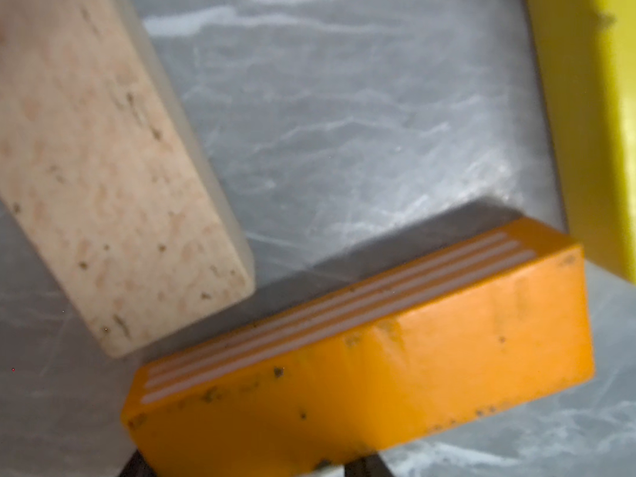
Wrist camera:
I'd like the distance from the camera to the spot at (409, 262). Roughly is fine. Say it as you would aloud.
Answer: Eight centimetres.
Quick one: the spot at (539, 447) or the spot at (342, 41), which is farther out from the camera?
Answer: The spot at (539, 447).
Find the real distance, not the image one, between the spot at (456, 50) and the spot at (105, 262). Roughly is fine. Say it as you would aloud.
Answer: Seven centimetres.
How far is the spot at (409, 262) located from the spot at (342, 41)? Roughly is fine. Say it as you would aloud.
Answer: Four centimetres.
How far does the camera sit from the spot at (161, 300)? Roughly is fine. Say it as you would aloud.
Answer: Six centimetres.
